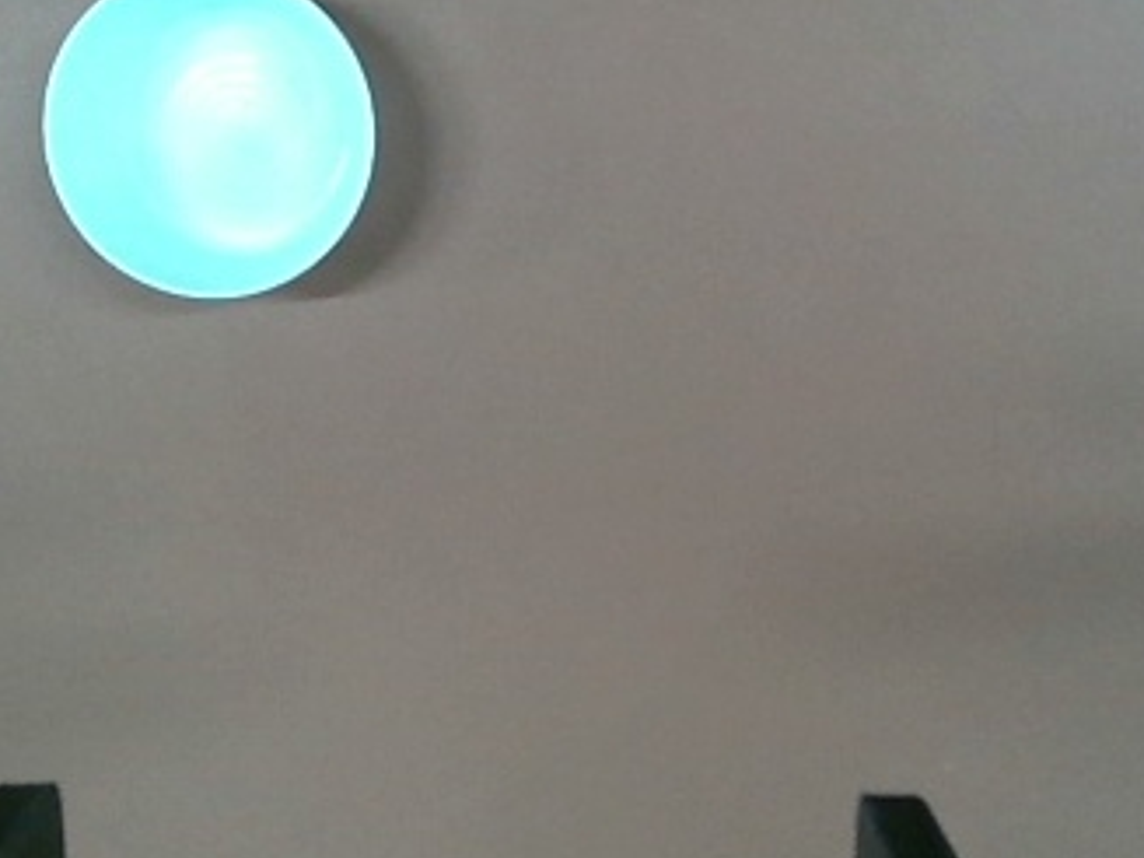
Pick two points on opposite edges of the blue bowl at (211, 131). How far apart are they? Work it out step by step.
True size ~ 12.2 cm
Opposite edges: (43, 131), (376, 131)
Size in the image = 376 - 43 = 333 px
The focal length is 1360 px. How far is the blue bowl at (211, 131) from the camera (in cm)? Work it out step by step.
Depth = focal length * true size / size in the image = 1360 * 12.2 / 333 = 49.8 cm
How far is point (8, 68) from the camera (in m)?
0.528
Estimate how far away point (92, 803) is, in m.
0.570
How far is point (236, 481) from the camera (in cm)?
54.8
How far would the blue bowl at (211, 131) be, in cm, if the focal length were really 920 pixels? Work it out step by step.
Depth = focal length * true size / size in the image = 920 * 12.2 / 333 = 33.7 cm
